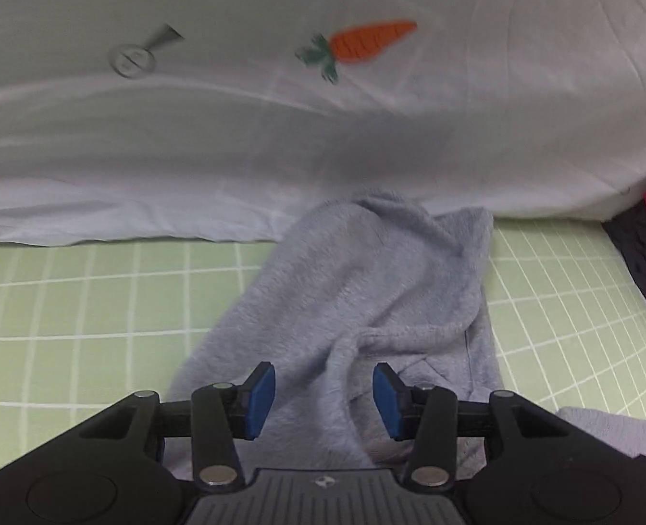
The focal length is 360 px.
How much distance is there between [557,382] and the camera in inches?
9.72

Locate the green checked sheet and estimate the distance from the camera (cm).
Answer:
(60, 312), 20.2 cm

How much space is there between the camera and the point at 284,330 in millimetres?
208

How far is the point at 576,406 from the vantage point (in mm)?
234

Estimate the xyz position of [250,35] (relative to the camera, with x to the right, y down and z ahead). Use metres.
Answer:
(-0.045, -0.144, 0.191)

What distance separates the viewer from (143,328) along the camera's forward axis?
0.21 meters

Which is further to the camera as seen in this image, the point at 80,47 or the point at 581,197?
the point at 581,197

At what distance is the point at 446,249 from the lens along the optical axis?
277 millimetres

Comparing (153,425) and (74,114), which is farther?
(74,114)

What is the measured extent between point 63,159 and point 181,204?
4.66 inches

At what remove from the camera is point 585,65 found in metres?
0.21

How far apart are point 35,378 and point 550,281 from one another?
0.46 meters

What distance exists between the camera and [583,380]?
25.4 cm

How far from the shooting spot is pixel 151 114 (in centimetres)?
22.6

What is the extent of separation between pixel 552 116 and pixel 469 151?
9.0 centimetres

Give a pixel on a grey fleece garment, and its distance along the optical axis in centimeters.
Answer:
(363, 283), 24.3 centimeters

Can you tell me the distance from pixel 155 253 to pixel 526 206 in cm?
37.0

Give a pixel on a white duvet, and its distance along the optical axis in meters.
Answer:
[229, 139], 0.258 meters

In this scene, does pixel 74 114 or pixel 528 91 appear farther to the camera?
pixel 528 91

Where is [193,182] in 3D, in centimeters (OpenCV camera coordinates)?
(-10.8, -6.7, 28.1)
